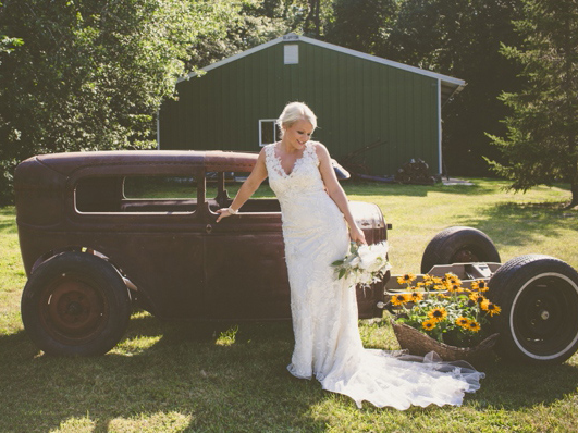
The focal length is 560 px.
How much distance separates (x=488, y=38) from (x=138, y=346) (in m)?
32.1

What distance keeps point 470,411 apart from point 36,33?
601 inches

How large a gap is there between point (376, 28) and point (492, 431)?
3696 cm

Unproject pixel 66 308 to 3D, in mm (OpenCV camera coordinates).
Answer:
(-1767, 732, 4487)

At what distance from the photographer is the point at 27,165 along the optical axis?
15.4 ft

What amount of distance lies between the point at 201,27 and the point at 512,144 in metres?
11.7

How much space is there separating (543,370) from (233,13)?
22231 millimetres

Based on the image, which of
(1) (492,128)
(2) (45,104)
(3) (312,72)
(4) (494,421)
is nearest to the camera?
(4) (494,421)

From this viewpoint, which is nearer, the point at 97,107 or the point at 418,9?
the point at 97,107

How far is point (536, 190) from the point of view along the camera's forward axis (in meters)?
21.1

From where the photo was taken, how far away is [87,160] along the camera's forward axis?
466cm

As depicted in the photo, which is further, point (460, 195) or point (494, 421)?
point (460, 195)

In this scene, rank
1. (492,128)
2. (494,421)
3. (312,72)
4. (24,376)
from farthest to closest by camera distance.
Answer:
(492,128) → (312,72) → (24,376) → (494,421)

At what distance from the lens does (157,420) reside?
3.54m

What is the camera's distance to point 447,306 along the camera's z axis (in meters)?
4.45

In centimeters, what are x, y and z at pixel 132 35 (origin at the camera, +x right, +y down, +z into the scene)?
(-485, -560, 1743)

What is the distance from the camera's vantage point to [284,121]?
159 inches

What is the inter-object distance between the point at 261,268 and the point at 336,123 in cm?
1896

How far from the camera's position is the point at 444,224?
11.3 meters

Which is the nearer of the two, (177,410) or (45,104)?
(177,410)

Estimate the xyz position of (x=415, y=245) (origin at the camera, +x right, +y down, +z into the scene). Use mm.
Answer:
(2023, 462, 9033)

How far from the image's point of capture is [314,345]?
4.17 m

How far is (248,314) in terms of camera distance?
15.2 ft
